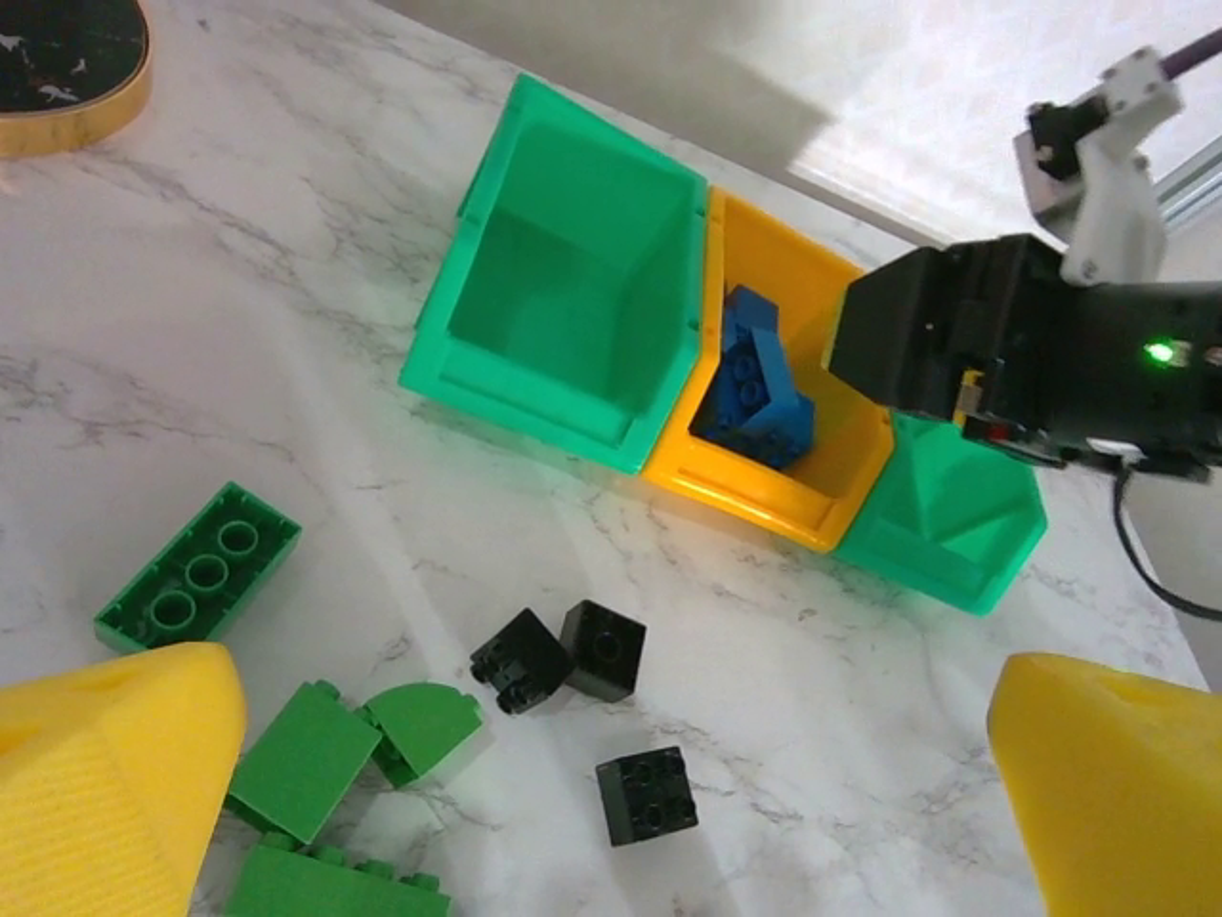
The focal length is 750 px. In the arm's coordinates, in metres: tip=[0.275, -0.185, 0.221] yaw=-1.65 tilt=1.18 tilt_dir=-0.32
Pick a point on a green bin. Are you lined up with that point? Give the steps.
Green bin: pixel (573, 287)
Spot straight below the gripper: (320, 839)
Gap right in the picture ~ 0.082 m
Gap up in the picture ~ 0.303 m
Picture right, in the arm's axes = (cos(yaw), sin(yaw)) = (cos(-1.65), sin(-1.65)) = (-0.079, -0.997)
Picture up, in the arm's axes = (-sin(yaw), cos(yaw)) = (0.997, -0.079)
Move = gap right * picture right + gap up * picture up = 0.082 * (-0.079, -0.997) + 0.303 * (0.997, -0.079) = (0.296, -0.106) m
Goal = tip + move = (0.275, -0.185) + (0.296, -0.106) = (0.571, -0.291) m
Length of the move = sqrt(0.296**2 + (-0.106)**2) = 0.314 m
Lined up (within 0.02 m)? 0.314 >= 0.02, so no
